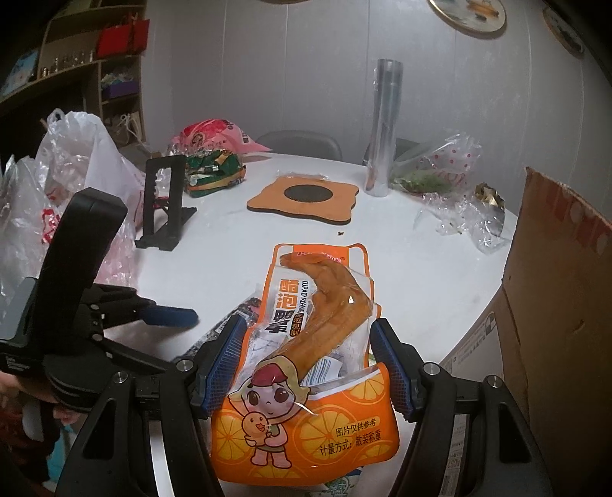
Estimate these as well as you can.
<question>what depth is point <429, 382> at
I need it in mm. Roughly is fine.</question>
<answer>66 millimeters</answer>
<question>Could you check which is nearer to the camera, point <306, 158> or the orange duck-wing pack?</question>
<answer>the orange duck-wing pack</answer>
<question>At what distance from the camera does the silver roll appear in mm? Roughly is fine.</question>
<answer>403 millimeters</answer>
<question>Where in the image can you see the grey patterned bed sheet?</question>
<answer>not visible</answer>
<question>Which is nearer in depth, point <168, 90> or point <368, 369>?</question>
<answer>point <368, 369></answer>
